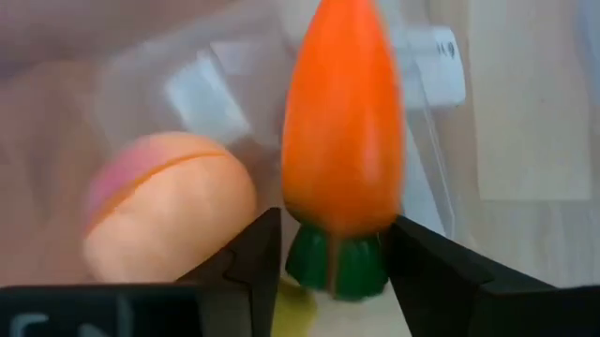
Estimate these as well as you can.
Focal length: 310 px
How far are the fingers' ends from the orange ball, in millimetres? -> 52 mm.
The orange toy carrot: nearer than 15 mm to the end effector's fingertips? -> No.
